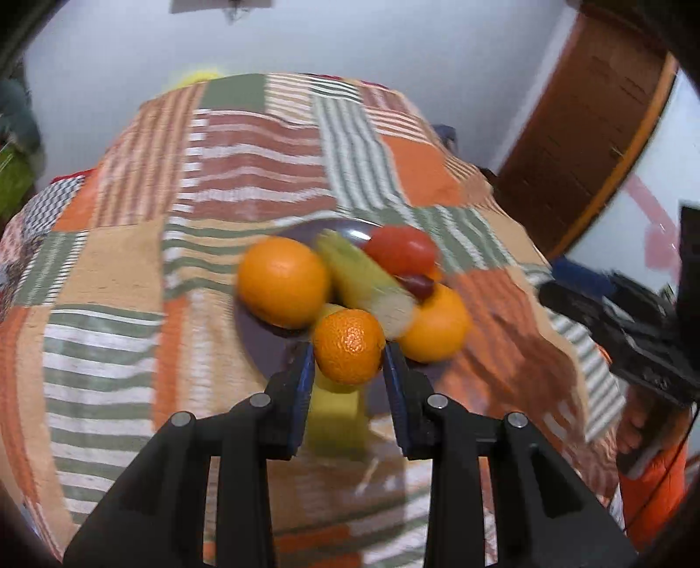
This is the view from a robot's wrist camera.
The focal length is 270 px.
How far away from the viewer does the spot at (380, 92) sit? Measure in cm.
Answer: About 49.7 centimeters.
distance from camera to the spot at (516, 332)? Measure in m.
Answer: Close to 0.241 meters.
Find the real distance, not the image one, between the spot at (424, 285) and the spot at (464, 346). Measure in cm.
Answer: Roughly 8.7 centimeters.
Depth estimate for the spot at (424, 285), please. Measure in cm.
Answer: Looks like 17.4 centimeters.
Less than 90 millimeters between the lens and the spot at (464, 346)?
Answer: Nope
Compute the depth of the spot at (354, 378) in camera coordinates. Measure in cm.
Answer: It's about 11.3 centimeters away.
